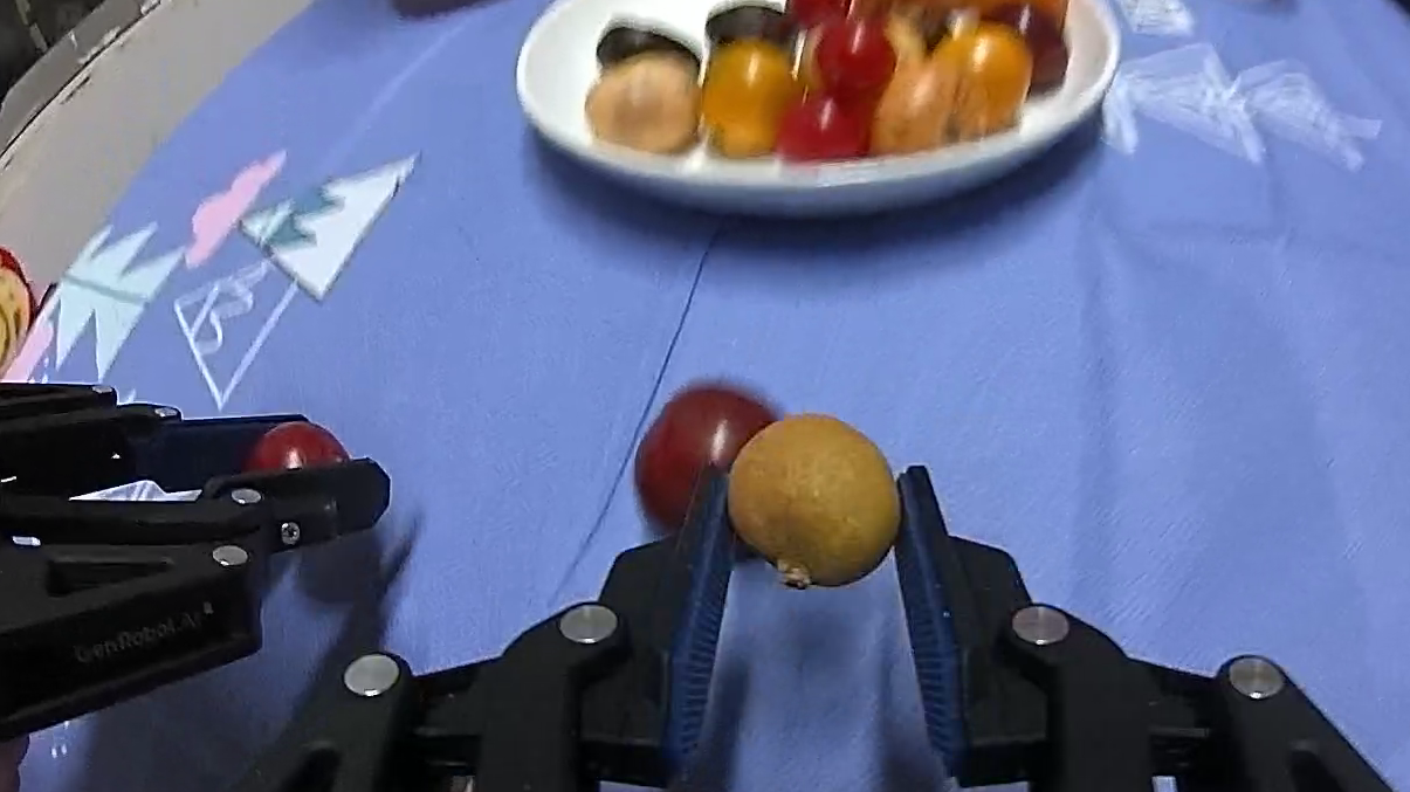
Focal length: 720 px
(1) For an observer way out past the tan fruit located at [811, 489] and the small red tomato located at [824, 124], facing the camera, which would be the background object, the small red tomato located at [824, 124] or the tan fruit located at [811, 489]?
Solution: The tan fruit
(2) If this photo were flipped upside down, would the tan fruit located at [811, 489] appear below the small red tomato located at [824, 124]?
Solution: No
